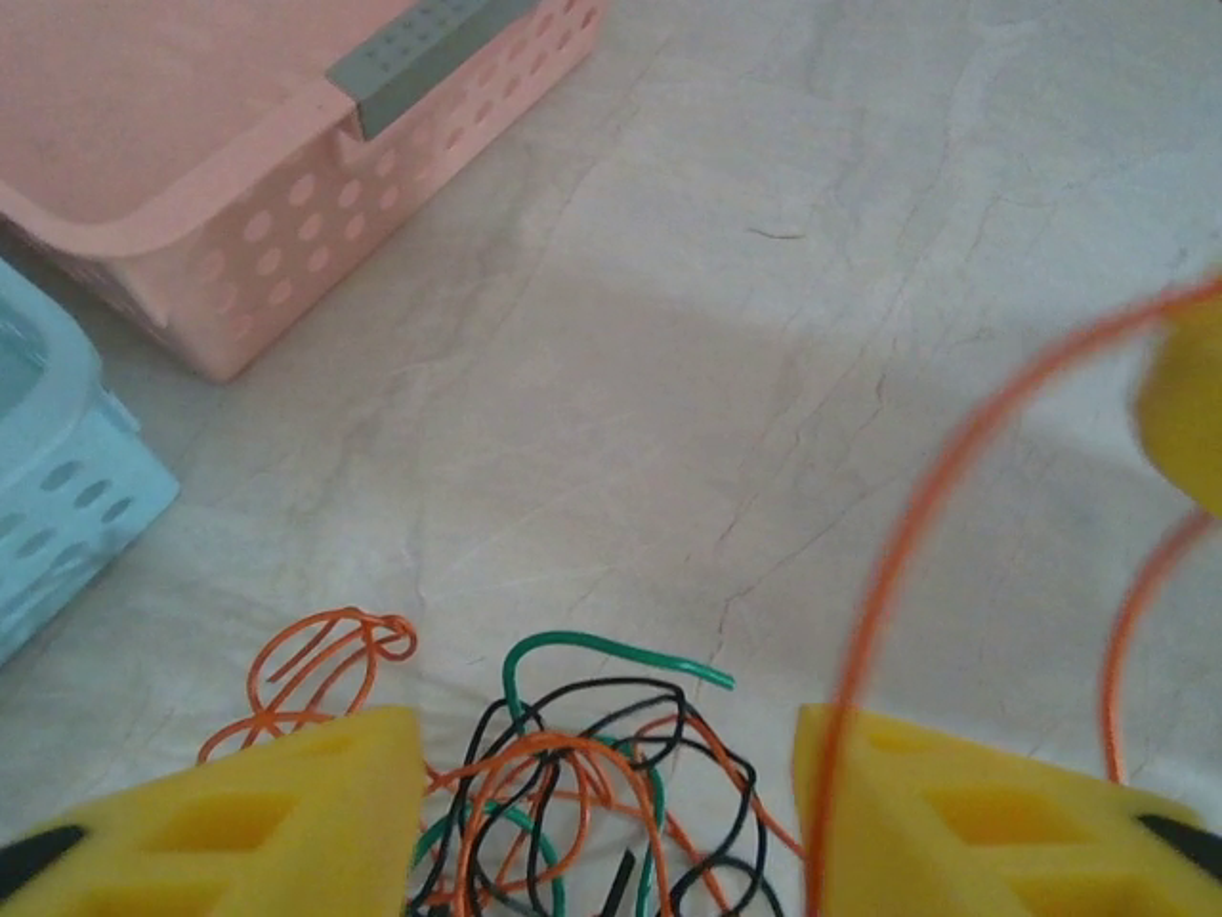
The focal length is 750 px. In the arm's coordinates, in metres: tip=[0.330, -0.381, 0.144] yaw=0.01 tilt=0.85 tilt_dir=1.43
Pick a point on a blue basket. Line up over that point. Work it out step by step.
Blue basket: pixel (83, 486)
Spot straight below the gripper: (532, 754)
Offset right in the picture ≈ -0.102 m
Offset up in the picture ≈ 0.054 m
Picture right, in the arm's axes = (cos(yaw), sin(yaw)) = (cos(0.01), sin(0.01)) = (1.000, 0.010)
Picture up, in the arm's axes = (-sin(yaw), cos(yaw)) = (-0.010, 1.000)
Move = offset right · picture right + offset up · picture up = -0.102 · (1.000, 0.010) + 0.054 · (-0.010, 1.000) = (-0.103, 0.053) m
New position = tip + move = (0.330, -0.381) + (-0.103, 0.053) = (0.227, -0.328) m
Distance to move = √((-0.103)² + 0.053²) = 0.116 m
Lined up before the move (within 0.02 m)? 0.116 ≥ 0.02, so no
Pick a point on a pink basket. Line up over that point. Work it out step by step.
Pink basket: pixel (176, 224)
Spot straight below the gripper: (532, 754)
Offset right in the picture ≈ -0.078 m
Offset up in the picture ≈ 0.095 m
Picture right, in the arm's axes = (cos(yaw), sin(yaw)) = (cos(0.01), sin(0.01)) = (1.000, 0.010)
Picture up, in the arm's axes = (-sin(yaw), cos(yaw)) = (-0.010, 1.000)
Move = offset right · picture right + offset up · picture up = -0.078 · (1.000, 0.010) + 0.095 · (-0.010, 1.000) = (-0.079, 0.094) m
New position = tip + move = (0.330, -0.381) + (-0.079, 0.094) = (0.251, -0.287) m
Distance to move = √((-0.079)² + 0.094²) = 0.123 m
Lined up before the move (within 0.02 m)? 0.123 ≥ 0.02, so no
